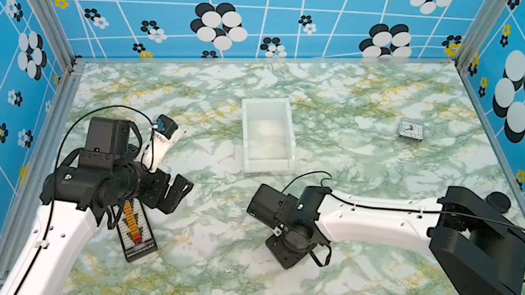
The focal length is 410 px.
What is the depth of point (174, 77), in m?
1.19
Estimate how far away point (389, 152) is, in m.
1.03
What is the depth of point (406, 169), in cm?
99.7
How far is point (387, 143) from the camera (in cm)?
104.2
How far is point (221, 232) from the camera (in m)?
0.90
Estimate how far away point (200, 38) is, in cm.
121.6
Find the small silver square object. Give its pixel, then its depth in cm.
(411, 129), 104.2 cm
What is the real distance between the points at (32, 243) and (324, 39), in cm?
95.5
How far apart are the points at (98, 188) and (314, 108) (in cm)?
70.5
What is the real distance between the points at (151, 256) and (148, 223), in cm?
6.9
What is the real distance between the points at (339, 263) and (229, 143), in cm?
37.7
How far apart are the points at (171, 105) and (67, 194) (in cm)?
61.3
